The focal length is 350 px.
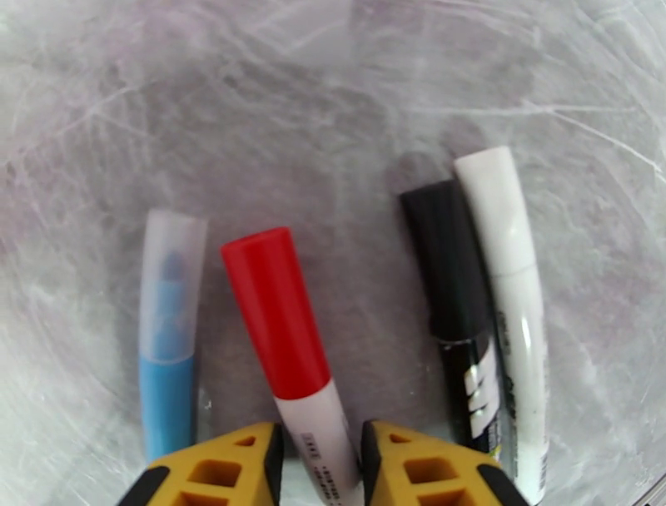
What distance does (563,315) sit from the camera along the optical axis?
0.320 ft

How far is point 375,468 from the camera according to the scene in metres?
0.071

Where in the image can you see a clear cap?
(171, 275)

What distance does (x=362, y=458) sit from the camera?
91mm

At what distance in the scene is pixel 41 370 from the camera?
0.085 meters

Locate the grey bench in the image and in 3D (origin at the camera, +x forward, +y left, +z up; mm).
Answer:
[334,100], at (81, -2, 41)

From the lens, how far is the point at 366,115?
0.083 metres

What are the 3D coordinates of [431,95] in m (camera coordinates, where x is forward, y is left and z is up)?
(0.083, -0.029, 0.045)

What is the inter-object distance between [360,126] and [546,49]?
0.078 metres

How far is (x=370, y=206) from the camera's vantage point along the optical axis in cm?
8.6

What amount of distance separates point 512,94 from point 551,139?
2.0 centimetres

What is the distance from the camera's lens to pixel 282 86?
3.14 inches

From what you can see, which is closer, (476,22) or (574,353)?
(476,22)

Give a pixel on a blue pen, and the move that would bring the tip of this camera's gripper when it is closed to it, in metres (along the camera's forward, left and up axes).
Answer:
(167,390), offset (-0.011, 0.043, 0.015)

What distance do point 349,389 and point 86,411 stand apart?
0.298 feet

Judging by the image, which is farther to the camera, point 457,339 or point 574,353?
point 574,353

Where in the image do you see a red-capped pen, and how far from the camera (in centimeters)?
(279,325), 7.1 centimeters

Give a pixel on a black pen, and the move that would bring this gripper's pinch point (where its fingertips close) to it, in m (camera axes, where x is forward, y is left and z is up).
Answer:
[454, 275], offset (-0.013, -0.028, 0.045)

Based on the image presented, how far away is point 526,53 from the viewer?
0.082m

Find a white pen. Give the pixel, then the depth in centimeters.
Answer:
(509,275), 8.0 centimeters

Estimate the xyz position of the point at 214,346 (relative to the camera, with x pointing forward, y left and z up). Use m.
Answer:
(0.089, 0.030, -0.023)

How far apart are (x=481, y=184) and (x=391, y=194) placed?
0.91 inches

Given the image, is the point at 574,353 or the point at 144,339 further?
the point at 574,353
